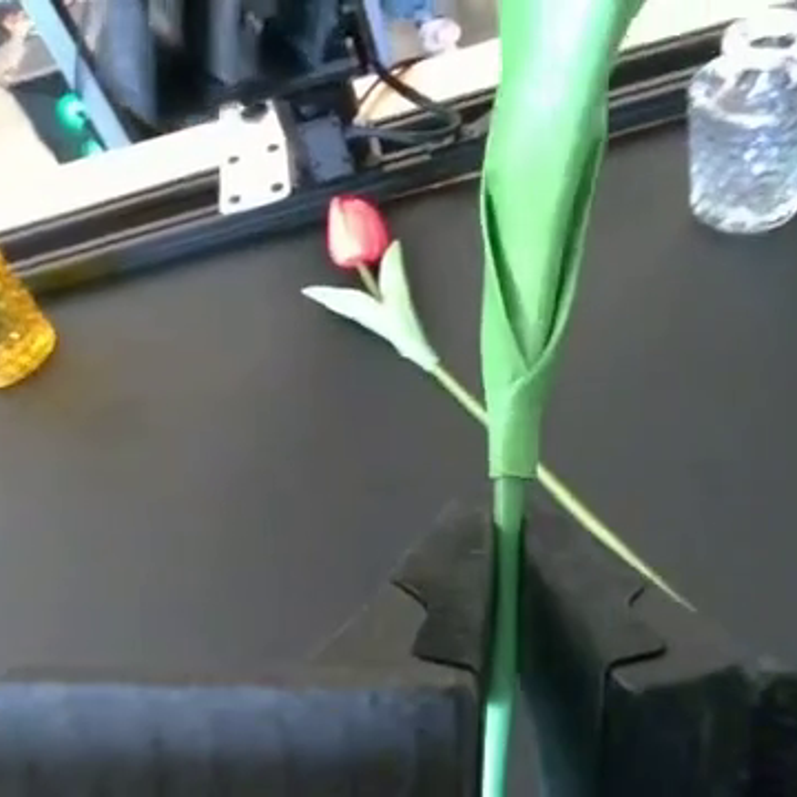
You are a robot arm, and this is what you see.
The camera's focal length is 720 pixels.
Can I get the width of the red tulip?
=> 35 millimetres
distance from camera to the red tulip?
=> 429 millimetres
